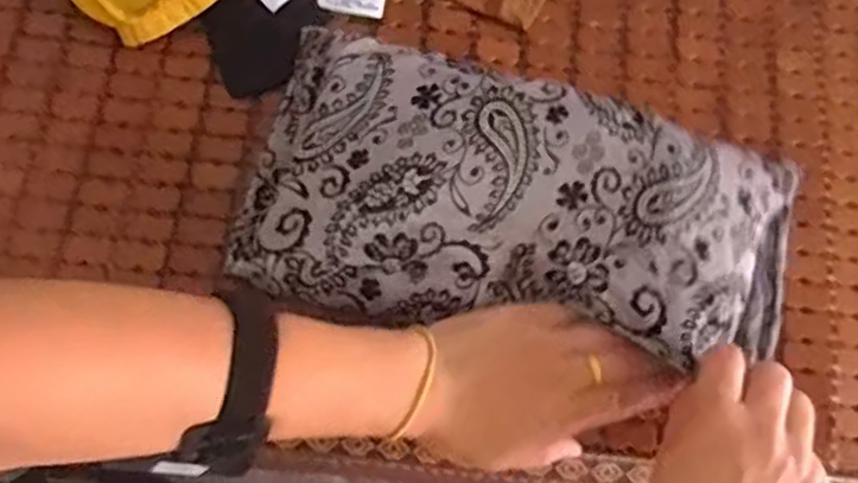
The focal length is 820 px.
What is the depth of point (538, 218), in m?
0.44
